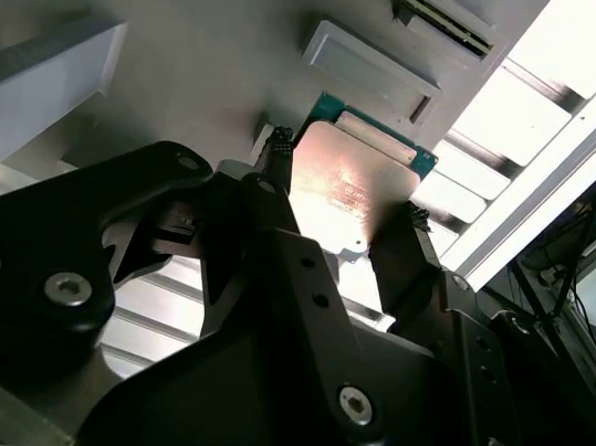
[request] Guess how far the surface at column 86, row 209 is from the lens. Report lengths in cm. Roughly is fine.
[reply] ~8 centimetres
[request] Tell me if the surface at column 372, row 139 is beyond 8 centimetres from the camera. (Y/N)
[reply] Y
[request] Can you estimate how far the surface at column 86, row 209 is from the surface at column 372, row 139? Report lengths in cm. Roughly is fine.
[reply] ~9 centimetres
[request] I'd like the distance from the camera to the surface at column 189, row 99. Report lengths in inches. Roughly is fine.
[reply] ~8 inches
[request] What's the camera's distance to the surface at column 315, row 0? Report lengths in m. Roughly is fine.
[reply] ~0.17 metres
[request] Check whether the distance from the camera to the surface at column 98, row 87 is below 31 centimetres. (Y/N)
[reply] Y
